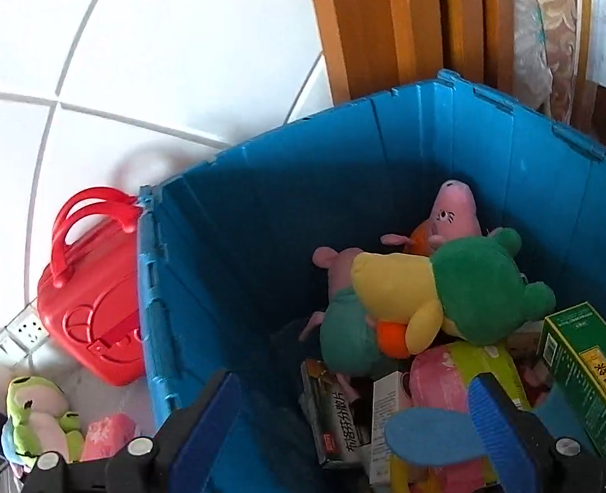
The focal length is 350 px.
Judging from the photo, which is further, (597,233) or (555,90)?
(555,90)

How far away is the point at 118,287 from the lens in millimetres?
440

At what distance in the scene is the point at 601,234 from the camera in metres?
0.247

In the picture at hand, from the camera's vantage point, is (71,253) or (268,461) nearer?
(268,461)

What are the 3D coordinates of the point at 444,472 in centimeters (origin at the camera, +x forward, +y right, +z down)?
(20.4, 10.0, 16.4)

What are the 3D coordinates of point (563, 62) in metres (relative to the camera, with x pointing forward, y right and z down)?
(0.695, 0.703, -0.551)

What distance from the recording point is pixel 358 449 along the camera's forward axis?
12.66 inches

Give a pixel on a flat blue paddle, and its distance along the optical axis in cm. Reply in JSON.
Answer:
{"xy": [427, 437], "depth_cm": 21.3}

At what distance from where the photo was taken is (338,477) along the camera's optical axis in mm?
312

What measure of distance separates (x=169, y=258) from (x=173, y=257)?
1.0cm

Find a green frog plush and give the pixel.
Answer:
[38, 411]

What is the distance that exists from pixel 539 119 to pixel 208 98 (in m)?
0.491

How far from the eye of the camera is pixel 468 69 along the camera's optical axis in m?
0.617

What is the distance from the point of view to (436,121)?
43.0 centimetres

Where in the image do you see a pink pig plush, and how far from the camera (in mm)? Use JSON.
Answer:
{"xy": [453, 212], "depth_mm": 389}

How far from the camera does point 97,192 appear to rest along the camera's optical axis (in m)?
0.449

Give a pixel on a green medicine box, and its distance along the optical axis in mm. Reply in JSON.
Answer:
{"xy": [605, 380], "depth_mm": 172}

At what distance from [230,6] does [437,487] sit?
679 millimetres

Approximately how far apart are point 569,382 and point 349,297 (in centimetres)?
26.1

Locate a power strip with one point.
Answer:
[23, 333]

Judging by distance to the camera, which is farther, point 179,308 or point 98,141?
point 98,141

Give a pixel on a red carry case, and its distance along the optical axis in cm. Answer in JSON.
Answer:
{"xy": [87, 308], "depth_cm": 42.3}

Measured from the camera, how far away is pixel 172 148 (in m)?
0.560
